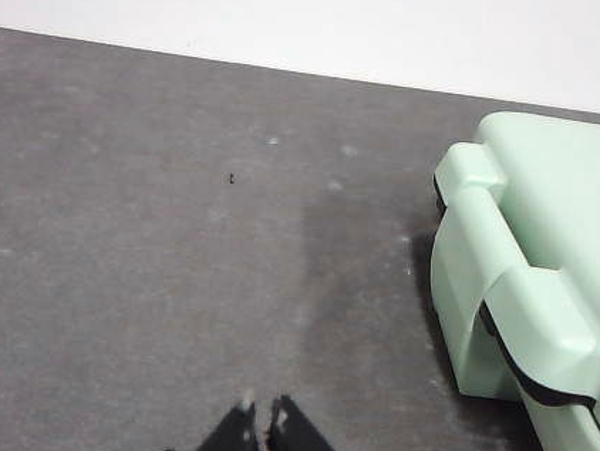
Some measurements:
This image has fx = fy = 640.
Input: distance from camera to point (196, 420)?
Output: 264 millimeters
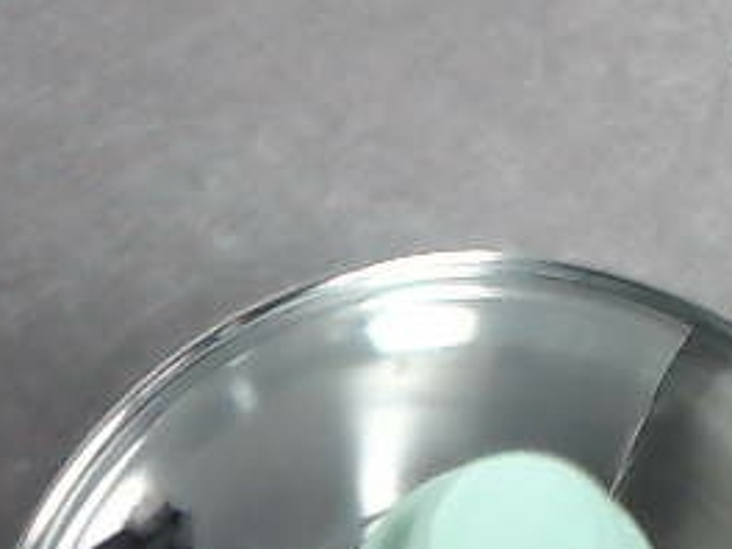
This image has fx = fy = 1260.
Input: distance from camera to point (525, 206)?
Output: 445 millimeters
